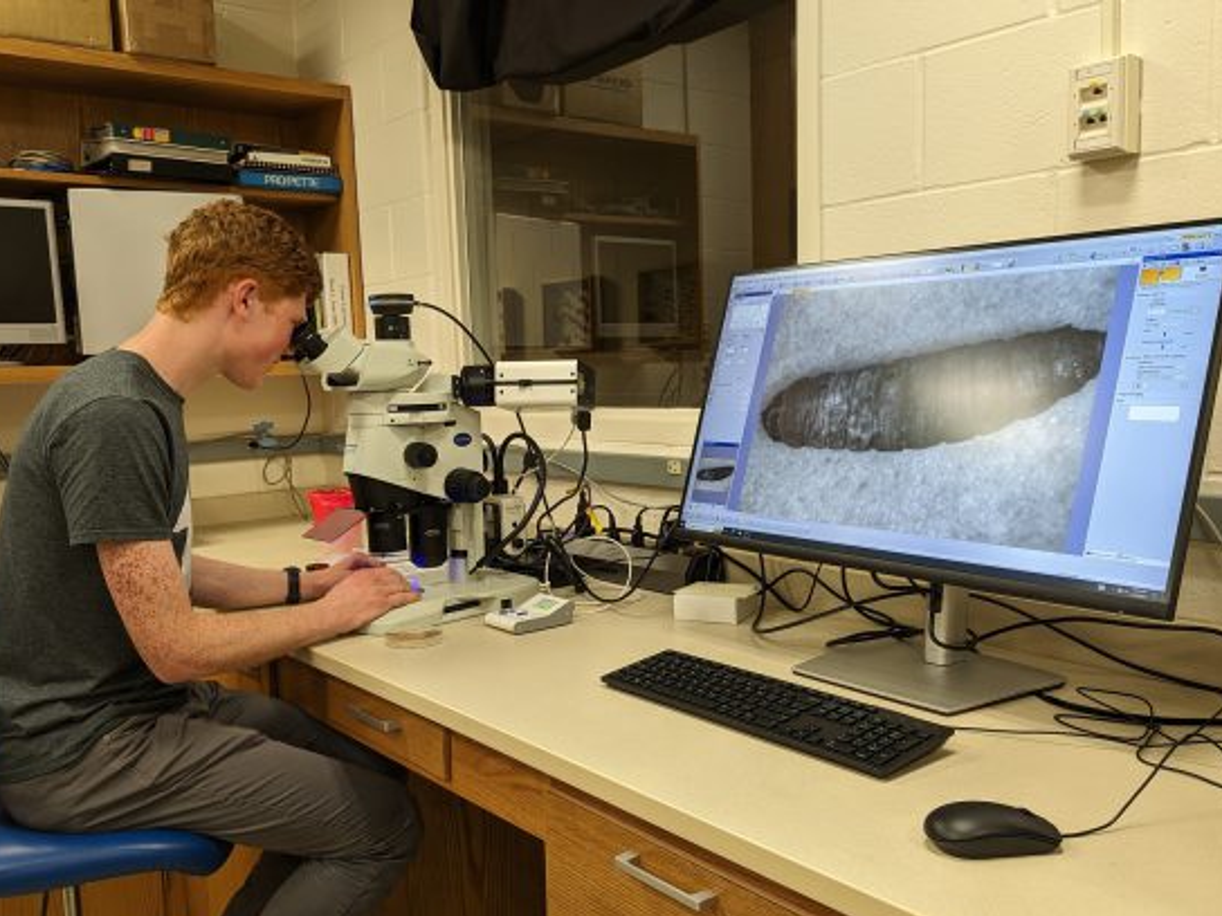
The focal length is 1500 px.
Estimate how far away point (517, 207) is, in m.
3.04
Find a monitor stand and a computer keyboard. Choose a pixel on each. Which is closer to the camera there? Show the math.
Monitor stand: pixel (931, 665), depth ~ 172.2 cm
Computer keyboard: pixel (782, 712), depth ~ 153.9 cm
Compare the depths: 153.9 < 172.2
Answer: computer keyboard
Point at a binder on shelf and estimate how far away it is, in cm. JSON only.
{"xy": [160, 169], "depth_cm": 294.0}
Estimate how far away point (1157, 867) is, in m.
1.26
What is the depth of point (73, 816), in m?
1.82
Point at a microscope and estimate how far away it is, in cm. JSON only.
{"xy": [427, 456], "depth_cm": 206.5}
